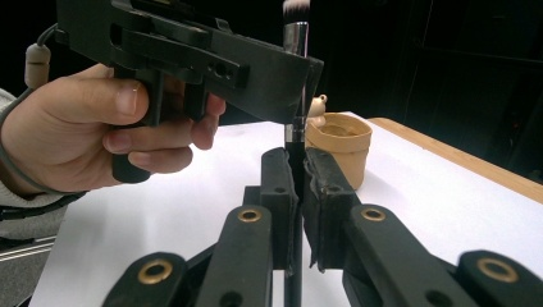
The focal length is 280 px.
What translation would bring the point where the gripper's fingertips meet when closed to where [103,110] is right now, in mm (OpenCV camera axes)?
(-90, -27, 22)

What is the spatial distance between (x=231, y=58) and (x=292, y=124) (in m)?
0.038

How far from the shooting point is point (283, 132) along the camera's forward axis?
19.65 inches

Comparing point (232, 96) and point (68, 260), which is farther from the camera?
point (68, 260)

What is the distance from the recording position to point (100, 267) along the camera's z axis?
222 mm

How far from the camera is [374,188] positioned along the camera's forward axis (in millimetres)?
344

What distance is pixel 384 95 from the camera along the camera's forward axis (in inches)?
55.30

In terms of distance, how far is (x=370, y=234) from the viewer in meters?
0.061

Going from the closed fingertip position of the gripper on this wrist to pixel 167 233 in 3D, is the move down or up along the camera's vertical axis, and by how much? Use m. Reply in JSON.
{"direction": "down", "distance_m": 0.069}

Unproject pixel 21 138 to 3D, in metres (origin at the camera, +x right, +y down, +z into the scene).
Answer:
(-0.142, -0.008, 0.157)

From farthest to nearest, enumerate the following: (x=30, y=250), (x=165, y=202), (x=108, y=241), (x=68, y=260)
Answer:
(x=30, y=250)
(x=165, y=202)
(x=108, y=241)
(x=68, y=260)

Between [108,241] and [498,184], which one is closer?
[108,241]

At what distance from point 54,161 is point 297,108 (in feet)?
0.532

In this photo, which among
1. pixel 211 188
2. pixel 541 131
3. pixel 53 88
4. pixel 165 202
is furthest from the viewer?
pixel 541 131

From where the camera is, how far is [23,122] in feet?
0.500

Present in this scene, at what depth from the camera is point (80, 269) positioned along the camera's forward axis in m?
0.220

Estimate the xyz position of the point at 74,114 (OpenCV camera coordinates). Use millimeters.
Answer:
(-100, -20, 141)

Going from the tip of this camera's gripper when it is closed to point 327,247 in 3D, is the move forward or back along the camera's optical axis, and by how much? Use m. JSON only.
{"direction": "back", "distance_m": 0.035}

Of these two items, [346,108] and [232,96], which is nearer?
[232,96]

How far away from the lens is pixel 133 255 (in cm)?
23.5

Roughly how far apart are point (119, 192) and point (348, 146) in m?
0.260

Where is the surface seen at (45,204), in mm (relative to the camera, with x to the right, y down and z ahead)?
(-162, 37, 199)

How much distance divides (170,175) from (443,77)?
138.4 centimetres

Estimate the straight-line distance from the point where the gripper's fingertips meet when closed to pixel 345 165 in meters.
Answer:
0.207

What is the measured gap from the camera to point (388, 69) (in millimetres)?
1357

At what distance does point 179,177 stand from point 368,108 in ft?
4.138

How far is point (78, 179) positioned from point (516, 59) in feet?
4.849
